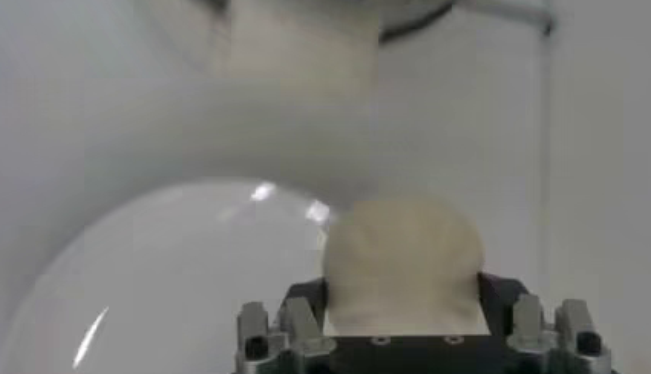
What is the depth value of the spot at 276,120? (Unit: m) Reply in plain English.
Answer: Looking through the camera, the spot at 276,120 is about 0.471 m away.
How far back from the lens is the spot at 520,143? (Unit: m) Reply in plain English.
Answer: The depth of the spot at 520,143 is 0.547 m.
Which object has the greater depth, the spot at 637,17 or the spot at 101,95? Reply in plain English.
Answer: In this photo, of the spot at 637,17 and the spot at 101,95, the more distant one is the spot at 637,17.
I want to know how far the spot at 339,190 is from the camera. (Unit: m) Reply in plain English.
Answer: From the viewpoint of this photo, the spot at 339,190 is 0.483 m away.
Please tell me the depth of the spot at 605,184 as seen from the camera. (Unit: m) Reply in plain English.
Answer: Seen from the camera, the spot at 605,184 lies at a depth of 0.579 m.
What is the depth value of the spot at 622,9? (Unit: m) Reply in plain English.
Answer: The distance from the camera to the spot at 622,9 is 0.606 m.
